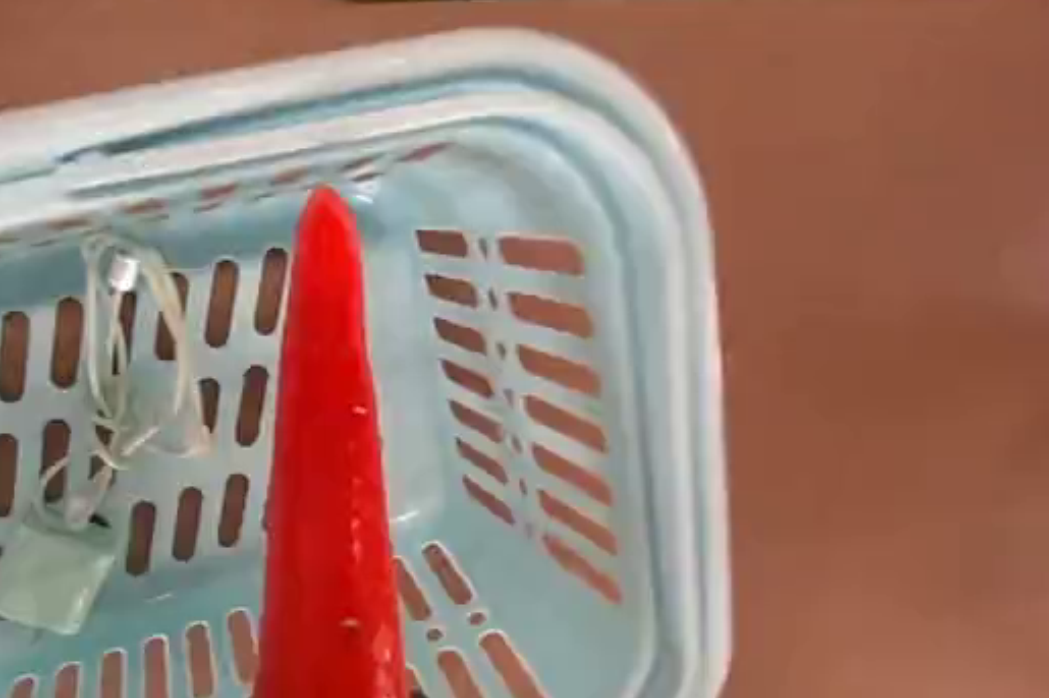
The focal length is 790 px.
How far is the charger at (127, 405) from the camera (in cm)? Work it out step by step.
Actual size: about 16.2 cm
Endpoints: (63, 633), (167, 267)
Apparent size = sqrt((167 - 63)^2 + (633 - 267)^2) = 380 px
Distance from the camera = focal length * actual size / apparent size = 790 * 16.2 / 380 = 33.7 cm
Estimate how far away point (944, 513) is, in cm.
51.5
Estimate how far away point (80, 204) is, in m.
0.165
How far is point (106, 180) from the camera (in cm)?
15.9
